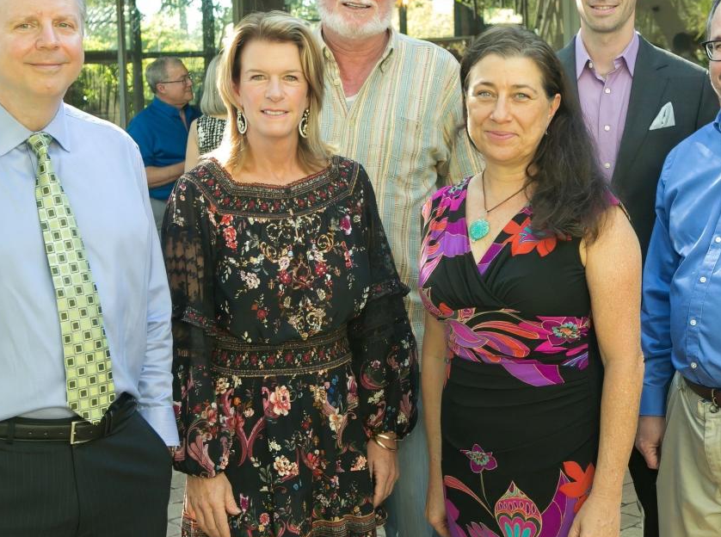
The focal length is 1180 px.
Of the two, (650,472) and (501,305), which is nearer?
(501,305)

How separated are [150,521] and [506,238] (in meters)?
1.07

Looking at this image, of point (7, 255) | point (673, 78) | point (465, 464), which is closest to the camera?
point (7, 255)

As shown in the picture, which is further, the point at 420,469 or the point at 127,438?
the point at 420,469

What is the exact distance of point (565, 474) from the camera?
9.31ft

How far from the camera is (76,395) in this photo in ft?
8.39

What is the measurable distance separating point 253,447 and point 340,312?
0.40 metres

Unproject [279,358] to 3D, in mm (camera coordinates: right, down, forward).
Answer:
(-200, 222, 2904)

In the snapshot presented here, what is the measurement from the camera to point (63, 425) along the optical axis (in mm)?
2559

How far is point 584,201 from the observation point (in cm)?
274

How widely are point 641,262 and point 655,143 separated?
30.1 inches

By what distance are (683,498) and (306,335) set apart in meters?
1.10

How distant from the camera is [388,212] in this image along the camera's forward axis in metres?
3.45

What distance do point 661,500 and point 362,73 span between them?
151 cm

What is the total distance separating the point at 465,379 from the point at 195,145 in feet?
9.71

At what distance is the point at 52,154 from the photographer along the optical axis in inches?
105

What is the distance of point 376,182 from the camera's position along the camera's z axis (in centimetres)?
346

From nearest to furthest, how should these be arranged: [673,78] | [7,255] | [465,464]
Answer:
1. [7,255]
2. [465,464]
3. [673,78]

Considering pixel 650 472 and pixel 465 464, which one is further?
pixel 650 472

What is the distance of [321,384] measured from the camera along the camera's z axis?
2.95 m

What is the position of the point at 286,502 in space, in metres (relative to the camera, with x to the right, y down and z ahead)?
(-0.18, 0.58, 2.92)

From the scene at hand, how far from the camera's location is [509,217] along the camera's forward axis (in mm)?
2842

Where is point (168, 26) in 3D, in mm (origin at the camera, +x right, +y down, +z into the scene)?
(-2200, -2773, 13501)
